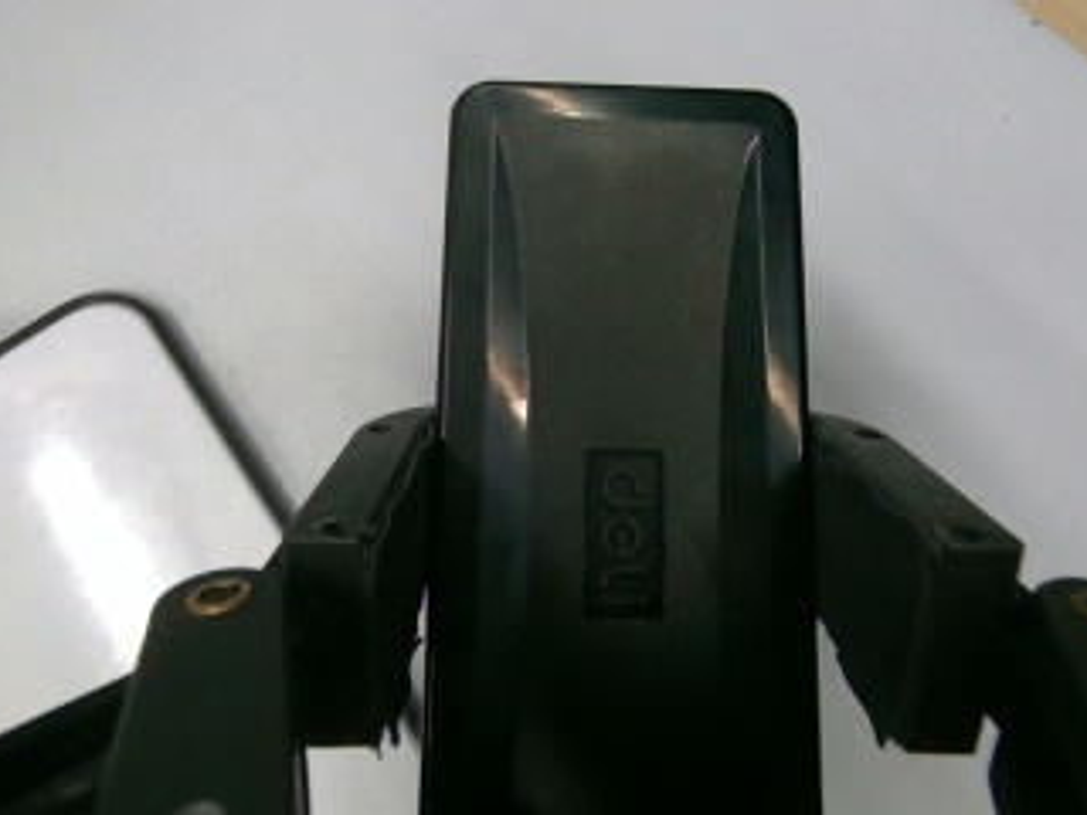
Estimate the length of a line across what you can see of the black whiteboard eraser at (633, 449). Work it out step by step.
Physical span ≈ 4.1 cm
Endpoints: (443, 449), (806, 449)
Apparent span = 806 - 443 = 363 px
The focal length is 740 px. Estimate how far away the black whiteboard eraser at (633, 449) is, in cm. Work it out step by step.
Depth = focal length · physical span / apparent span = 740 · 4.1 / 363 = 8.4 cm
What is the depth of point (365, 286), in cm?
19.8
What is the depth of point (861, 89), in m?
0.211
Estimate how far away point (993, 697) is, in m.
0.065
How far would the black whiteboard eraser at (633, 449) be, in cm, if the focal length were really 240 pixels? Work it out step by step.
Depth = focal length · physical span / apparent span = 240 · 4.1 / 363 = 2.7 cm
